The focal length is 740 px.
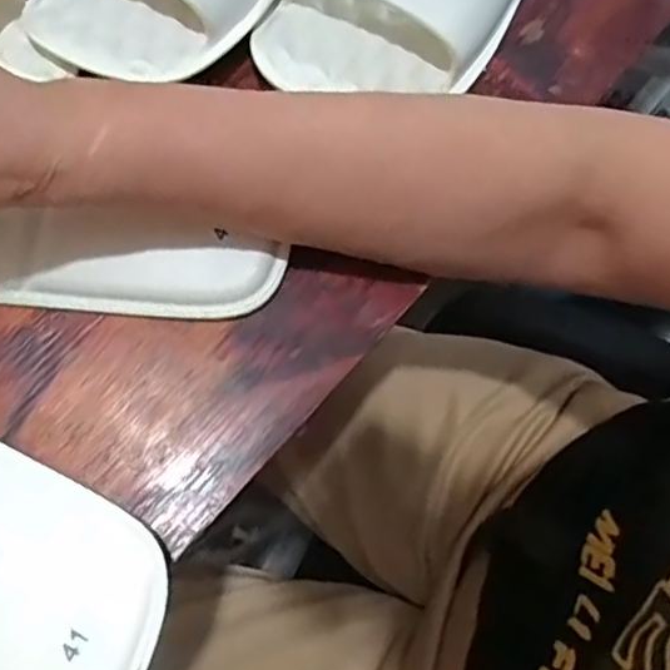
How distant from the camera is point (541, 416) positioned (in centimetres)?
46.6

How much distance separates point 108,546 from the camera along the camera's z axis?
0.888 feet

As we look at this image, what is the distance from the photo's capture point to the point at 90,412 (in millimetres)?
301

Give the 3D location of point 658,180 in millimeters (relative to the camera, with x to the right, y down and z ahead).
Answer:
(116, -56, 270)

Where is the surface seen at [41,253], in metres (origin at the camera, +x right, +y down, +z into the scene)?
(-0.126, -0.035, 0.309)

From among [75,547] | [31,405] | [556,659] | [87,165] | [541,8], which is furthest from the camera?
[541,8]

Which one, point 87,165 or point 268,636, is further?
point 268,636

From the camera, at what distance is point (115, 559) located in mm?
270

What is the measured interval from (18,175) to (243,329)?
0.377ft

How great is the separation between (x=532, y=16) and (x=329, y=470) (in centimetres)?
29.4

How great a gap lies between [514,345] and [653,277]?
251mm

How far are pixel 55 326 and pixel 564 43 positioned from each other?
0.922 ft

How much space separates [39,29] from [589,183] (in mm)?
247

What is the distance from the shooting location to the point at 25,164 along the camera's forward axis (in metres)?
0.234

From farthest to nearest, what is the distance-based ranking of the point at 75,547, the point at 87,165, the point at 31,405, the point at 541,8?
the point at 541,8 → the point at 31,405 → the point at 75,547 → the point at 87,165

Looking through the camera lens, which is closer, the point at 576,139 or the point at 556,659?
the point at 576,139

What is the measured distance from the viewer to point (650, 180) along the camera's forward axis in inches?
10.64

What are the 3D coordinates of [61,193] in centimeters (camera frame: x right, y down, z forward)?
(-9.4, -4.9, 24.5)

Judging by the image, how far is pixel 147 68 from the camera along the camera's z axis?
12.31 inches

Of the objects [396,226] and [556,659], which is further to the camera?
[556,659]

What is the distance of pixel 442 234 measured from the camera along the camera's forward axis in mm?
285

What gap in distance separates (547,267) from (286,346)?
0.112m

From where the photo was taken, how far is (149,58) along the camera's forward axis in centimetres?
31.4
